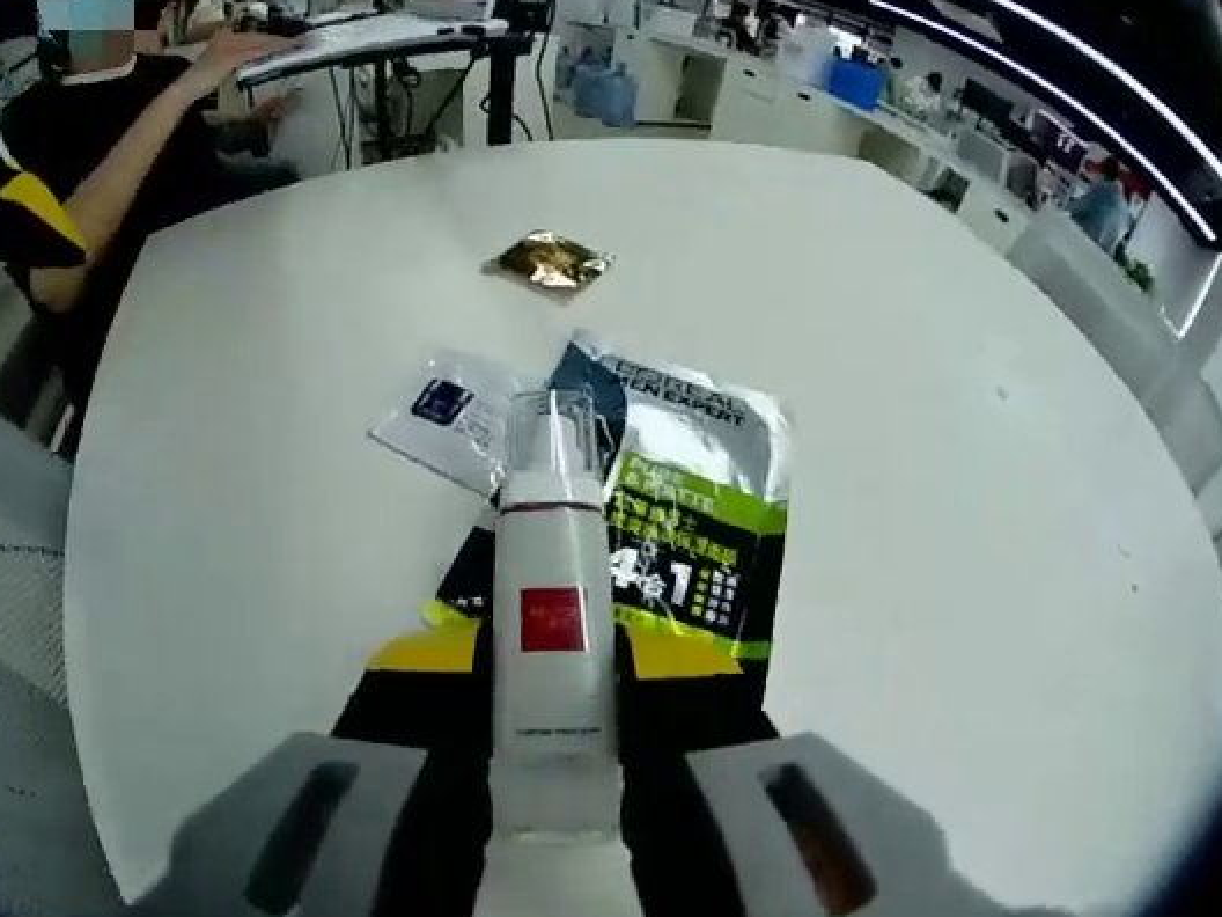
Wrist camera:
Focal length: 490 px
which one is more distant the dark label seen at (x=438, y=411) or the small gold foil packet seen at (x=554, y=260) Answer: the small gold foil packet
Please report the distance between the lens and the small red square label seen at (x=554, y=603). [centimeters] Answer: 10.3 centimeters
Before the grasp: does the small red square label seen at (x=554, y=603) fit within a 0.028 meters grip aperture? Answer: yes
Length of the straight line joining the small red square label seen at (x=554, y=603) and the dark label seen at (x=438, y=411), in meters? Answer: 0.124 meters
